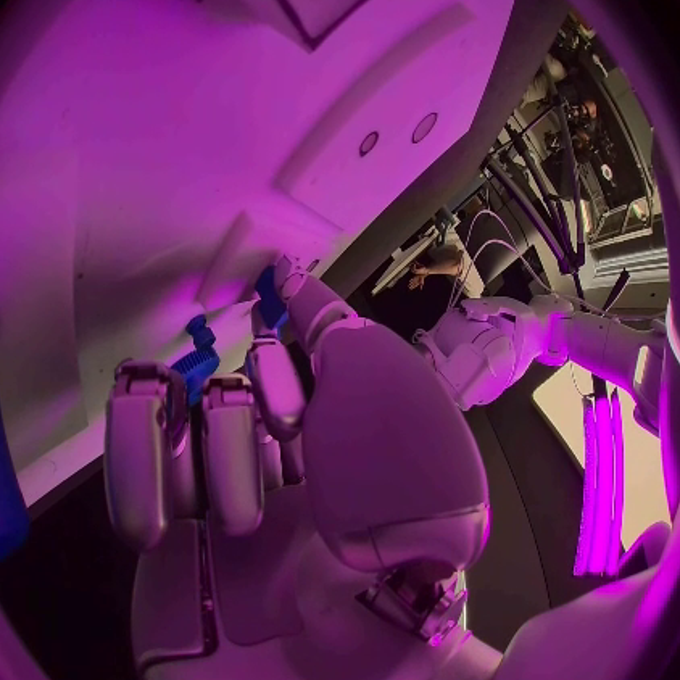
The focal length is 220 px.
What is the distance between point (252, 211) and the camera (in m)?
0.088

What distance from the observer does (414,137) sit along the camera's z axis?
0.117 m

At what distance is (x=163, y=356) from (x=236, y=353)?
12.4 cm

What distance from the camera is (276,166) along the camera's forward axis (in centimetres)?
7.8

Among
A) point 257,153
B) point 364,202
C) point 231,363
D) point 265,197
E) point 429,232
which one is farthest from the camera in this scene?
point 429,232

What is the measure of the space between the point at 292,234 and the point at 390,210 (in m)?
0.169

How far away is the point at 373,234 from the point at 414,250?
1323mm

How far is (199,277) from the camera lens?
0.093 m

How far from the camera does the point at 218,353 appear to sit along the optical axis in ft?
0.636

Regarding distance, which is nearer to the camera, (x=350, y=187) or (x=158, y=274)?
(x=158, y=274)

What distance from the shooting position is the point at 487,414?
2142mm

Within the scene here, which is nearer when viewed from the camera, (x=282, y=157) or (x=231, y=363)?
(x=282, y=157)

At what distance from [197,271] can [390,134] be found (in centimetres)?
11.6

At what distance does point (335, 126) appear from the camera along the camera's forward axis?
2.93 inches

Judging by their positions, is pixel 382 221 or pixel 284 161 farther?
pixel 382 221

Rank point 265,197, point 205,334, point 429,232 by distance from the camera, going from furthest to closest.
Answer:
point 429,232
point 205,334
point 265,197

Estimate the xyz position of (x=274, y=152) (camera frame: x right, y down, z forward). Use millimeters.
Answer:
(-24, -60, 71)

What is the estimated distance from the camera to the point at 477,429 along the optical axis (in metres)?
2.123

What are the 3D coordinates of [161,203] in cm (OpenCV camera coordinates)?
(-5.6, -3.7, 5.0)

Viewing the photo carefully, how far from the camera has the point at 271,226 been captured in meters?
0.101

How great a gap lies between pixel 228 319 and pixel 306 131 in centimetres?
12.5

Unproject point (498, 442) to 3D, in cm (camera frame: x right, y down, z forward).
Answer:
(159.4, 77.1, 174.4)
